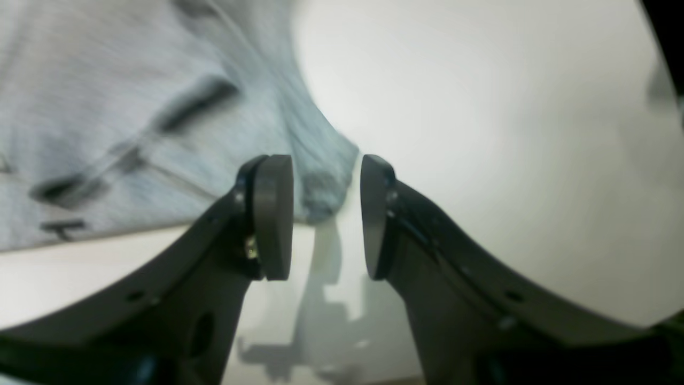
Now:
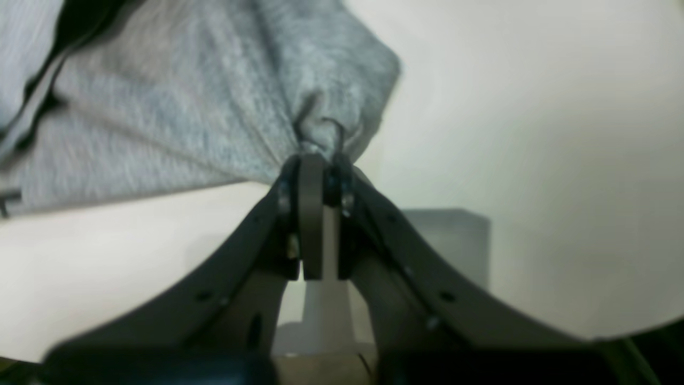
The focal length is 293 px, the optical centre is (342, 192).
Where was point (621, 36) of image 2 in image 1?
[489, 195]
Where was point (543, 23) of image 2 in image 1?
[450, 187]
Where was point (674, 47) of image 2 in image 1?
[516, 201]
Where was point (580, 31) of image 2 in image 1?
[469, 192]
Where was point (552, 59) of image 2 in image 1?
[456, 205]
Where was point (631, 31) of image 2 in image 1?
[493, 193]
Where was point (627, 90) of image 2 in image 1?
[496, 223]
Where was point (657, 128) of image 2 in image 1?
[513, 242]
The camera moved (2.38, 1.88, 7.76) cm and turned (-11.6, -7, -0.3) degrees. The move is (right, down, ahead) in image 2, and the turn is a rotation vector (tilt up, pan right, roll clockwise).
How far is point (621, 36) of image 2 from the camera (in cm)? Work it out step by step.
Same point in image 1: (489, 195)
Lens distortion: small
Without the rotation = (489, 195) rotated by (11.6, 7, 0.3) degrees = (541, 134)
Parallax in y = 134 - 36 = 98 px
Pixels from centre = 134 - 192 = -58 px
Depth = (focal length * move down - pixels from centre * move ahead) / parallax = (293 * 1.88 - (-58) * 7.76) / 98 = (550.84 - (-450.08)) / 98 = 1000.92 / 98 = 10.2 cm
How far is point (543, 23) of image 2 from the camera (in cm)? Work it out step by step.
Same point in image 1: (450, 187)
Lens distortion: small
Without the rotation = (450, 187) rotated by (11.6, 7, 0.3) degrees = (496, 125)
Parallax in y = 125 - 23 = 102 px
Pixels from centre = 125 - 192 = -67 px
Depth = (focal length * move down - pixels from centre * move ahead) / parallax = (293 * 1.88 - (-67) * 7.76) / 102 = (550.84 - (-519.92)) / 102 = 1070.76 / 102 = 10.5 cm
